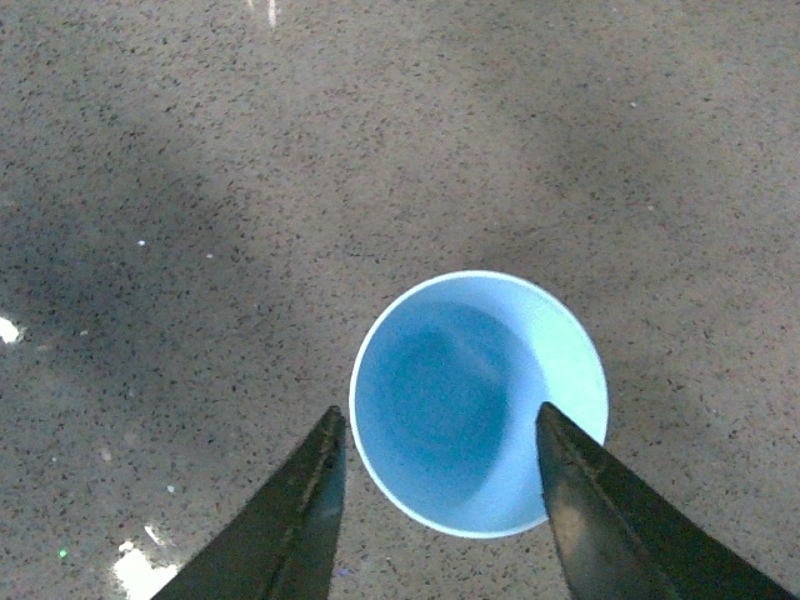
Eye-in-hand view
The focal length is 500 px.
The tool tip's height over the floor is 131mm.
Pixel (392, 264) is 0mm above the floor.
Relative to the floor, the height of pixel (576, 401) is 81mm.
